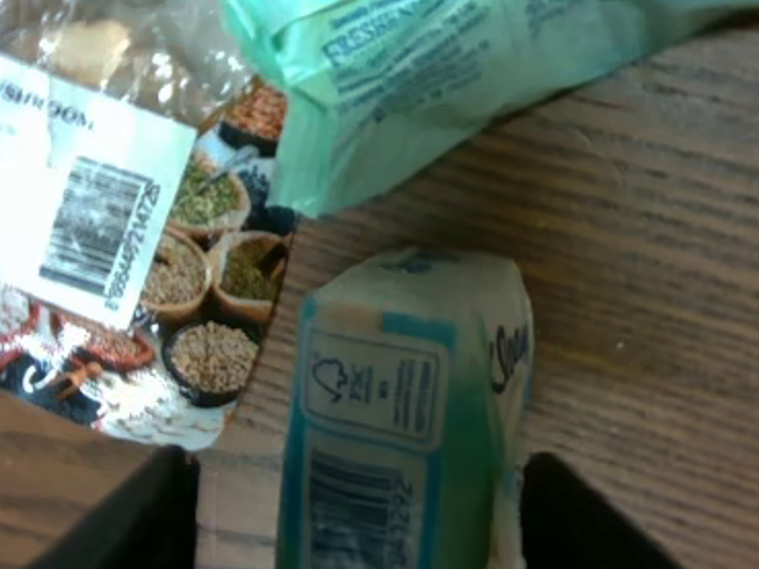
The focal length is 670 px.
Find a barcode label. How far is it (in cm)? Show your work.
Location: (105, 190)
Edge pixels: (72, 287), (114, 167)
Size in pixels = sqrt((114 - 72)^2 + (287 - 167)^2) = 127 px
Physical size ≈ 2.3 cm
Distance = focal length * physical size / size in pixels = 670 * 2.3 / 127 = 12.1 cm
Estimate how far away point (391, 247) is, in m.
0.131
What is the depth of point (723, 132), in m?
0.116
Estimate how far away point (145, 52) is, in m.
0.114
